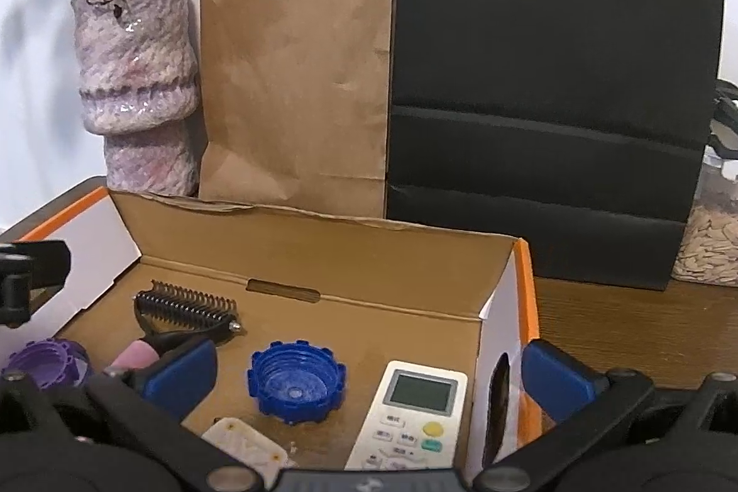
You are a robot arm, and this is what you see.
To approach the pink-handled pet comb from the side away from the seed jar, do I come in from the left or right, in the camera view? left
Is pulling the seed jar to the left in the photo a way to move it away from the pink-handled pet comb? no
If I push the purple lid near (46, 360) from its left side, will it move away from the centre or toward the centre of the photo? toward the centre
